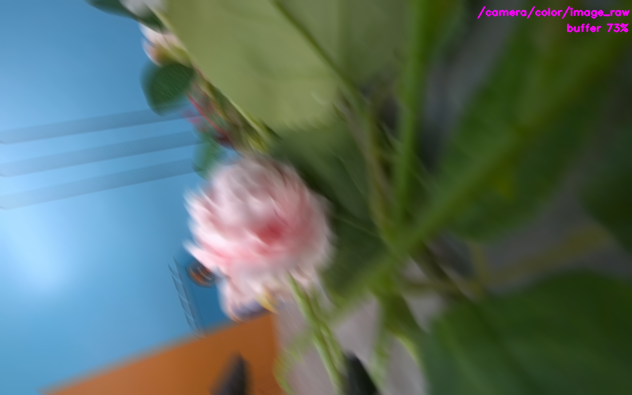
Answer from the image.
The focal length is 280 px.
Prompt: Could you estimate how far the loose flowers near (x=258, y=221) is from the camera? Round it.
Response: approximately 4 in

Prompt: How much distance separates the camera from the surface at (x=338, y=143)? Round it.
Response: approximately 5 in

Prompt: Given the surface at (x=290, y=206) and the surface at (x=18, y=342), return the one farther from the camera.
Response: the surface at (x=18, y=342)

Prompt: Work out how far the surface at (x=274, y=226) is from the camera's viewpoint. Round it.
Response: approximately 4 in

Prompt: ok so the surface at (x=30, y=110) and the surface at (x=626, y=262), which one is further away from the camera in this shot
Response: the surface at (x=30, y=110)

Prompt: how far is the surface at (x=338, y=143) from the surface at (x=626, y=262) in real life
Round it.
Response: approximately 3 in

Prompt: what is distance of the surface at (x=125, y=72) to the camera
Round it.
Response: approximately 13 in

